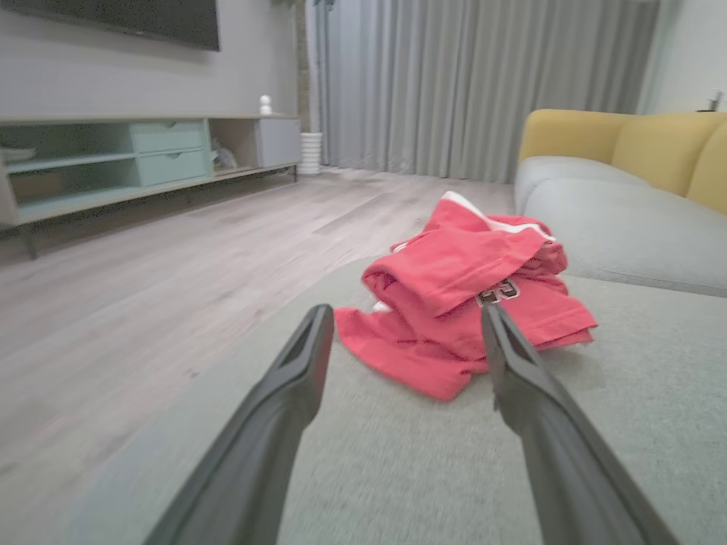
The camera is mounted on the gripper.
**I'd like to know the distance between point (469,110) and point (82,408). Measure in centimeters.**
Roughly 355.9 cm in a straight line.

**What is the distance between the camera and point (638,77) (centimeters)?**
Its depth is about 287.9 cm.

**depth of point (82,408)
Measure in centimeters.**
Roughly 81.7 cm from the viewpoint.

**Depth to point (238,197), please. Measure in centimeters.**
253.7 cm or so.

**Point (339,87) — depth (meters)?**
3.762 m from the camera.

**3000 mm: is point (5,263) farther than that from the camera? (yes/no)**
No

